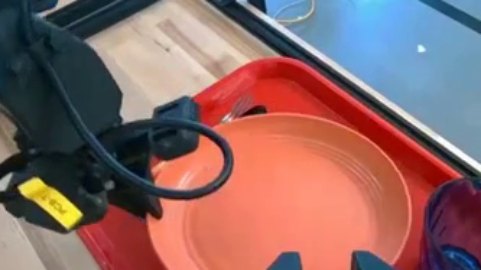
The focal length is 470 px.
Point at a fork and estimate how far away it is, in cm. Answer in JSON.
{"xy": [243, 103], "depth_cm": 62.8}
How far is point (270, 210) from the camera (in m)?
0.510
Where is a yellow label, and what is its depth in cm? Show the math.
Position in the image: (35, 189)
Endpoints: (26, 182), (78, 222)
Size in the image = √((78 - 26)² + (222 - 182)²) = 66 px
Physical size ≈ 4.2 cm
Depth = focal length · physical size / size in the image = 470 · 4.2 / 66 = 29.9 cm
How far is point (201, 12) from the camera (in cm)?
75.2
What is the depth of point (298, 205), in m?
0.514
